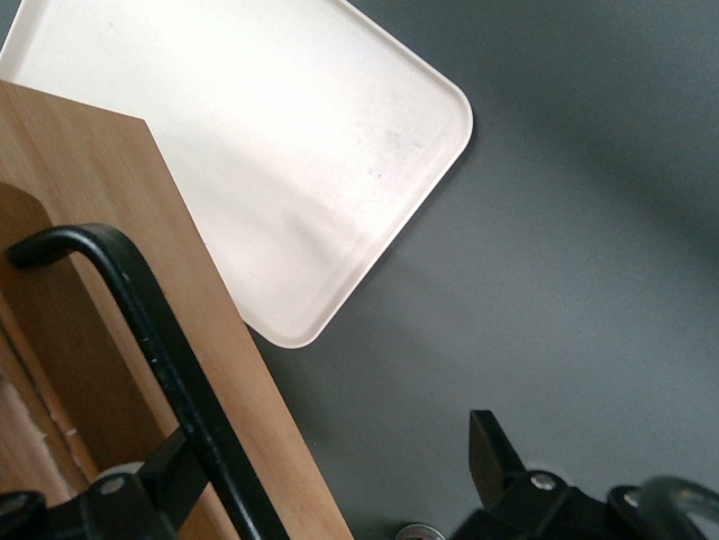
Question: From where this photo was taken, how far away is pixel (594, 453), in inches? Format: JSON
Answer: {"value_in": 15.0}

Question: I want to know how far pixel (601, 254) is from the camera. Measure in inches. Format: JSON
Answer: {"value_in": 13.7}

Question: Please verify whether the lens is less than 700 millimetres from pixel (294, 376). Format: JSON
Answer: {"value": true}

